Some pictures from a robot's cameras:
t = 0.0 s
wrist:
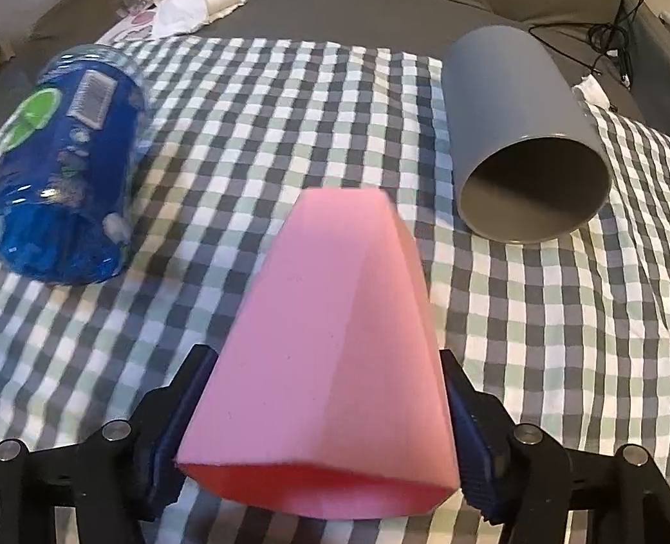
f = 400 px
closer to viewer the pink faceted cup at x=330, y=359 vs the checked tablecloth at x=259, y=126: the pink faceted cup
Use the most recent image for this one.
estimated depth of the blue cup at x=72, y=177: 119 mm
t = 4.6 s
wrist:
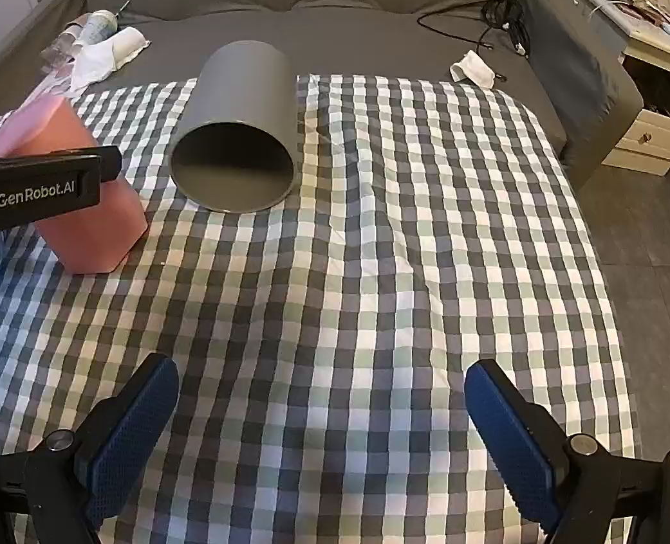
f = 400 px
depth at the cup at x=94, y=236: 189 mm
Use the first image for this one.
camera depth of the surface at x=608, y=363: 151 mm
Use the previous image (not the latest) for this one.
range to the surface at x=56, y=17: 517 mm
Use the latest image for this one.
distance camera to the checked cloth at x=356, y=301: 206 mm
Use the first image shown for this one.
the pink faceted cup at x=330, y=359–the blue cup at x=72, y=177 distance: 114 mm
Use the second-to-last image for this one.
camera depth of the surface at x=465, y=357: 153 mm
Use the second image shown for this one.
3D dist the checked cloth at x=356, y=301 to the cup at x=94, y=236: 148 mm
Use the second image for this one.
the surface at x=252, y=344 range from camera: 189 mm
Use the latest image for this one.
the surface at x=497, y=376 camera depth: 97 mm
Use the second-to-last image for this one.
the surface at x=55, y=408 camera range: 131 mm
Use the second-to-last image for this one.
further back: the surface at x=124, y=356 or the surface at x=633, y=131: the surface at x=633, y=131
